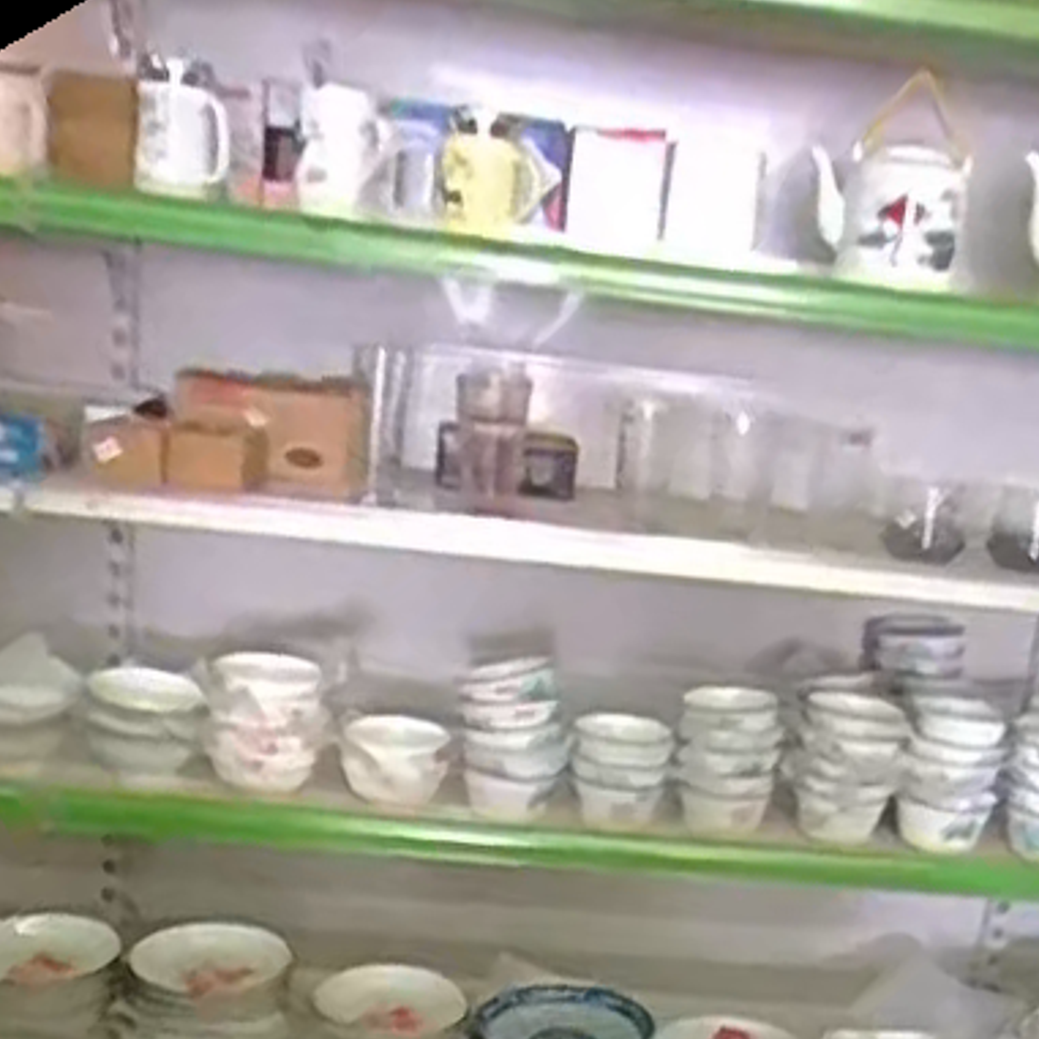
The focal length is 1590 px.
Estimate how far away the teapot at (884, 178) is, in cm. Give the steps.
Opposite edges: (922, 69), (922, 288)
Actual span: about 22.5 cm
Span in pixels = 288 - 69 = 219 px
Distance from the camera = focal length * actual span / span in pixels = 1590 * 22.5 / 219 = 163.4 cm
